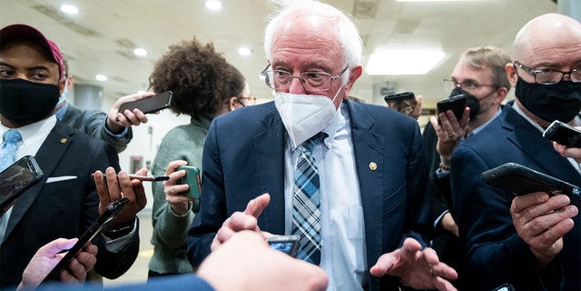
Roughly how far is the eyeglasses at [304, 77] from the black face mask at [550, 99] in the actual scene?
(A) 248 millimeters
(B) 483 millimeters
B
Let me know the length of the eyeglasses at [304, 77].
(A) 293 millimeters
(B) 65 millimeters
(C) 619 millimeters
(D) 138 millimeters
D
